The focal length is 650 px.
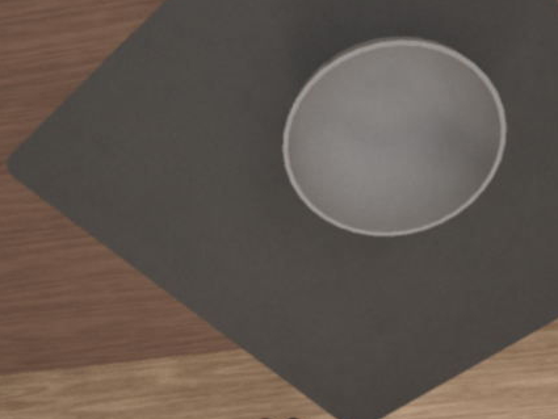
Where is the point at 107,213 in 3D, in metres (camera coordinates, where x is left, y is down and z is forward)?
(0.130, 0.003, 0.495)

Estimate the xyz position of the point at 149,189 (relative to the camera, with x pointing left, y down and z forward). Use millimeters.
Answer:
(96, -15, 483)

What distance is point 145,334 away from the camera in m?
0.568

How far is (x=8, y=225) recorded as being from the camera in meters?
0.503

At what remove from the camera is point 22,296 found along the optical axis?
0.544 meters

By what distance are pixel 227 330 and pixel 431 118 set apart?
0.831 feet

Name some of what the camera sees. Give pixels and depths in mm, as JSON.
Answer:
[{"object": "bowl", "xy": [394, 135], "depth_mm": 451}]

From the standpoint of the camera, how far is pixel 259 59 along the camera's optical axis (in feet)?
1.391

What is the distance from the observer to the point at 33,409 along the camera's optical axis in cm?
95.9

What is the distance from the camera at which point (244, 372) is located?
3.118ft

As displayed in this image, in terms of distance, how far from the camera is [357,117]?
0.443 metres

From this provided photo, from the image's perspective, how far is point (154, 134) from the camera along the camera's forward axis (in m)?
0.457
